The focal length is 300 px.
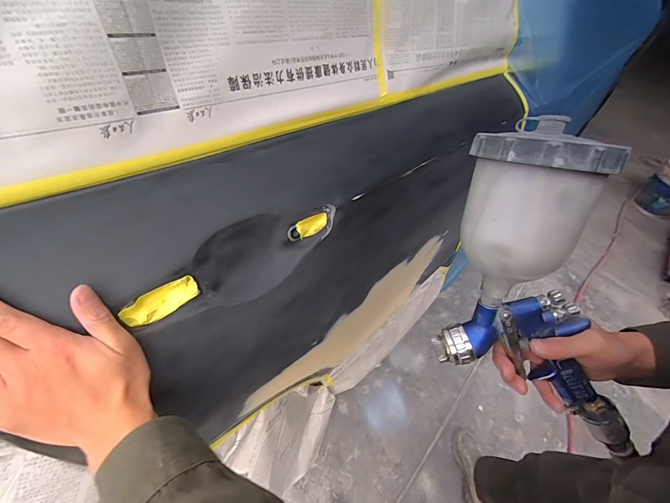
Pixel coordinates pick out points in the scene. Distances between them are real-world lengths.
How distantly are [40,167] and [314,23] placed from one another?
316 millimetres

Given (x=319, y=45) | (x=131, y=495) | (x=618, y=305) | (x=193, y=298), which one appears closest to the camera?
(x=131, y=495)

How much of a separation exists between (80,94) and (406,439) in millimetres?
1378

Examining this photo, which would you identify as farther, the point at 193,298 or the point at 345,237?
the point at 345,237

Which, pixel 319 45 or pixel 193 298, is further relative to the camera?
pixel 319 45

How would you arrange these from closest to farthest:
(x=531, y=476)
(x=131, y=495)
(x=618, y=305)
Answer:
1. (x=131, y=495)
2. (x=531, y=476)
3. (x=618, y=305)

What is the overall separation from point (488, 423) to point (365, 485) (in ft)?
1.837

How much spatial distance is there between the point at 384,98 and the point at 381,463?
1.233m

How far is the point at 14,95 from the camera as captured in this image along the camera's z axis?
0.218m

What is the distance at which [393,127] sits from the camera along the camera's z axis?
47.5 centimetres

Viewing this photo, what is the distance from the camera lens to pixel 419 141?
50.5 cm

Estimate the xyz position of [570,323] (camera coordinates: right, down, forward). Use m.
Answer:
(0.238, 0.073, 0.304)

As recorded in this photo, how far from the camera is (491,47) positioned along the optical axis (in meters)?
0.617

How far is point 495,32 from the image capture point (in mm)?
595

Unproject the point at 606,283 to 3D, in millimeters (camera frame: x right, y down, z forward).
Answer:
(1598, 191, 1766)

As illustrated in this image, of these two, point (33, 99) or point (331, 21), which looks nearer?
point (33, 99)

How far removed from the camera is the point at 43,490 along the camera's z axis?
0.869ft

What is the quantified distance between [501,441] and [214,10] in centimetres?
156.6

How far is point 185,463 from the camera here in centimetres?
23.4

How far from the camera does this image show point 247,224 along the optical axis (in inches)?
13.53

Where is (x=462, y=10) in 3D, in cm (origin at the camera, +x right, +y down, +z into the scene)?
(21.5, -40.6, 50.6)

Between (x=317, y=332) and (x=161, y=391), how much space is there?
0.785 feet

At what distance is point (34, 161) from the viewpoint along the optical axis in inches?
9.28
